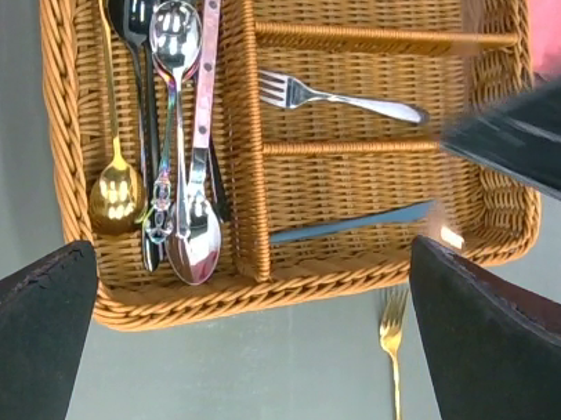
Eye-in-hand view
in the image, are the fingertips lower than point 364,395 no
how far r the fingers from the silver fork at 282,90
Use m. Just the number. 0.291
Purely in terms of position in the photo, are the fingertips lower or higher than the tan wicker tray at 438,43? lower
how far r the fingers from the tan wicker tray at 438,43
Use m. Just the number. 0.357
